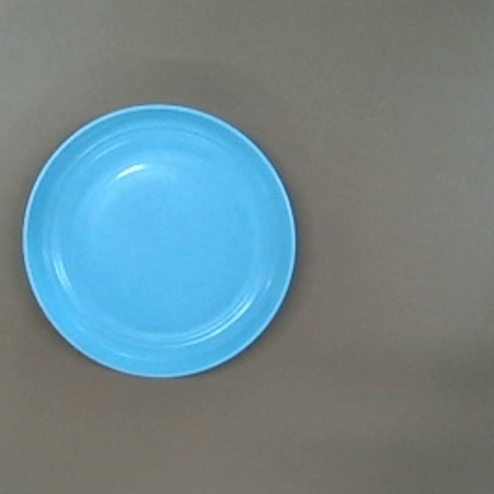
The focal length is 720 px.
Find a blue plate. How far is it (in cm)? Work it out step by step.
Pixel: (158, 223)
Endpoints: (159, 106), (159, 376)
Size in the image = 376 - 106 = 270 px
Real size ≈ 20.1 cm
Depth = focal length · real size / size in the image = 720 · 20.1 / 270 = 53.6 cm
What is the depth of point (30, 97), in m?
0.534
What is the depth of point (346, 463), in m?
0.578
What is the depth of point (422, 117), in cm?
52.9
